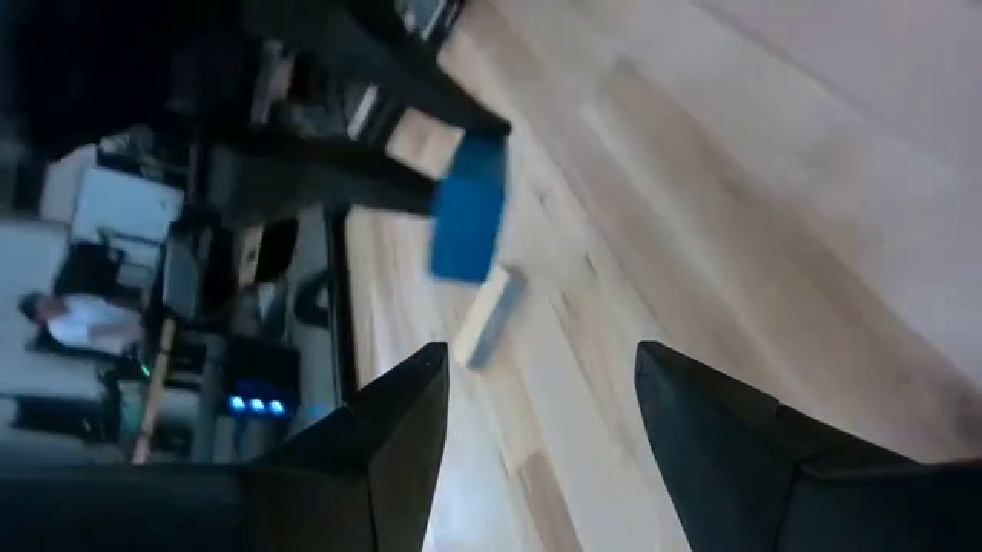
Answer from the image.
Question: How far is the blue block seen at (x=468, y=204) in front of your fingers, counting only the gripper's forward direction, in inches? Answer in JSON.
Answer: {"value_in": 1.2}

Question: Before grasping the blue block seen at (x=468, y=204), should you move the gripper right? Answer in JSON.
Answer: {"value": false}

